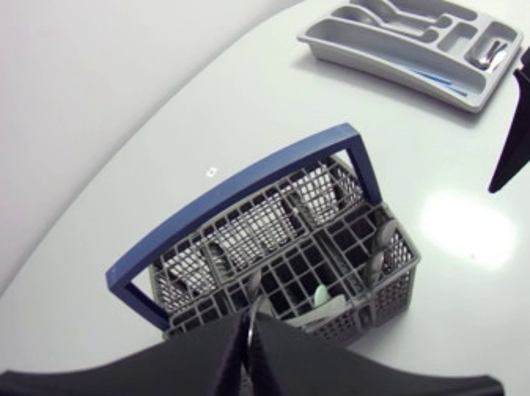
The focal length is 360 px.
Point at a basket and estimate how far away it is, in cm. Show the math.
Position in the image: (285, 223)
Endpoints: (157, 325), (388, 210)
Size in the image = √((388 - 157)² + (325 - 210)²) = 258 px
True size ≈ 22.2 cm
Depth = focal length · true size / size in the image = 360 · 22.2 / 258 = 31.0 cm
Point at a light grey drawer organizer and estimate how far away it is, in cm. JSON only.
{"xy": [397, 35], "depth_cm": 50.8}
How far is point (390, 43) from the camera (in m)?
0.527
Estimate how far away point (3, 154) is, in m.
0.546
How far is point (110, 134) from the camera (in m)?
0.695
